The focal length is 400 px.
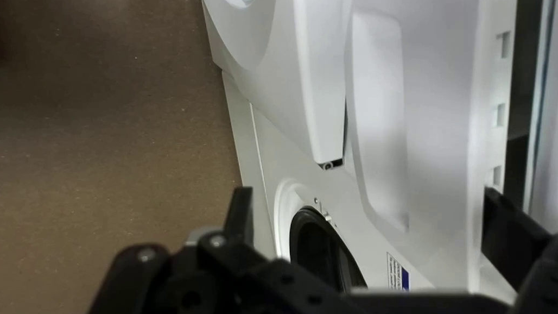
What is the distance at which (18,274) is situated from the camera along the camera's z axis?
3.001 ft

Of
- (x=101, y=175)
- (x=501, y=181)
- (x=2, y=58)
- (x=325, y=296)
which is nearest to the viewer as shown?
(x=325, y=296)

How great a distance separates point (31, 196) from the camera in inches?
34.14

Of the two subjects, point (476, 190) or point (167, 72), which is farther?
point (167, 72)

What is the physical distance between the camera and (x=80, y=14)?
78.1 cm

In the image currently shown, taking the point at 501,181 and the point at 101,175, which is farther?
the point at 101,175

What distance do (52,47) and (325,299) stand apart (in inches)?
34.20

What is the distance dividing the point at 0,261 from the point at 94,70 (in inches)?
18.85

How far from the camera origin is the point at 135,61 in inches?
33.12

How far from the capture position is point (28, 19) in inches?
29.82

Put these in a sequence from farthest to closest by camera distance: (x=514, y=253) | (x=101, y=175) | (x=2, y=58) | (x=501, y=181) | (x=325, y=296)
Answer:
(x=101, y=175)
(x=2, y=58)
(x=501, y=181)
(x=514, y=253)
(x=325, y=296)

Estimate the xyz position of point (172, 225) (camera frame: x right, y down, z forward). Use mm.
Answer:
(-265, 171, 996)

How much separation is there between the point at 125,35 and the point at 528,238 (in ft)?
2.769

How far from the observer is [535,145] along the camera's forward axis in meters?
0.158

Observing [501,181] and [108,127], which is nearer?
[501,181]

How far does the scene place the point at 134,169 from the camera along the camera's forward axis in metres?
0.918

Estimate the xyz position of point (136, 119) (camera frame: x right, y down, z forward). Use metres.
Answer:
(-0.314, -0.083, 0.883)

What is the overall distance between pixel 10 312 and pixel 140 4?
76.8 centimetres

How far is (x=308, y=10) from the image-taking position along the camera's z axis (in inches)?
9.97

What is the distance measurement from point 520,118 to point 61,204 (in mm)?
943

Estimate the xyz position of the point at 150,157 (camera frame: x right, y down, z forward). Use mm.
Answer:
(-295, 2, 921)

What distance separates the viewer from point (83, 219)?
91.7cm

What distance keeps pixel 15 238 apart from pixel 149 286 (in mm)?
973
